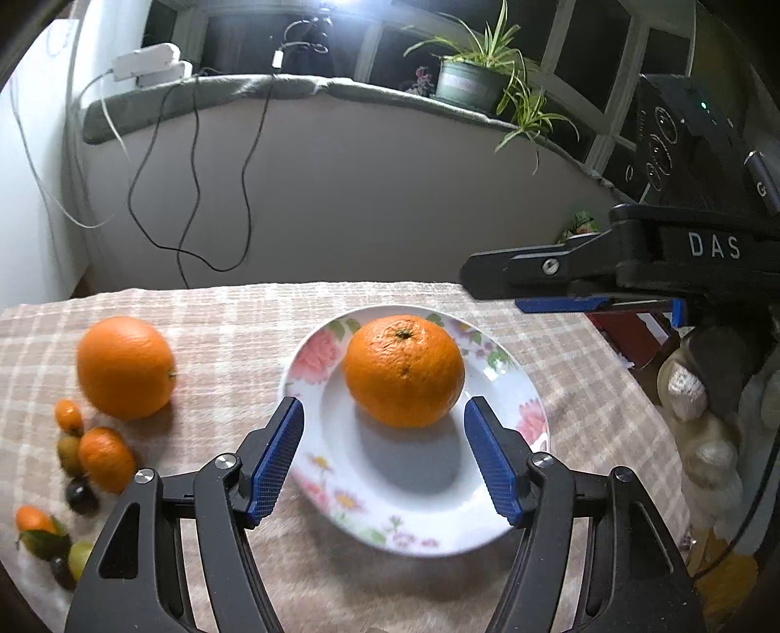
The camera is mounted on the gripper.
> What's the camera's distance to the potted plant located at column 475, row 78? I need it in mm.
427 millimeters.
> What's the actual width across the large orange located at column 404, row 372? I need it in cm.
7 centimeters.
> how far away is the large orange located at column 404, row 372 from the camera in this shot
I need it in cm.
16 centimeters.
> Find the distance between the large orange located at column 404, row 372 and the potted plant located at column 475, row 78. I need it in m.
0.61 meters.
